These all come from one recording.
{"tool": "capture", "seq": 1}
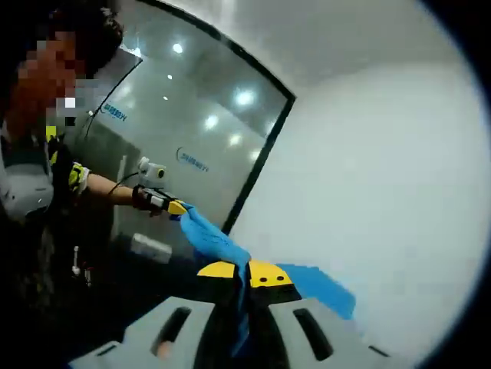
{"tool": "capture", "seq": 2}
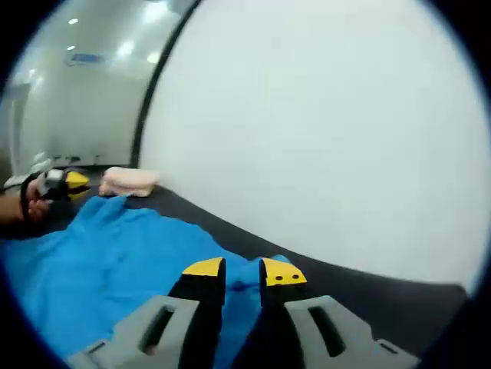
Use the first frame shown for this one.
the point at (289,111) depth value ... 1.292 m.
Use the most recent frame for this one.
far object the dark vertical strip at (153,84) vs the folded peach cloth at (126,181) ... The dark vertical strip.
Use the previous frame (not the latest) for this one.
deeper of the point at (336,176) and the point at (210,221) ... The point at (210,221).
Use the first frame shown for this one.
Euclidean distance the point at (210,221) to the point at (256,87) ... 1.120 m.
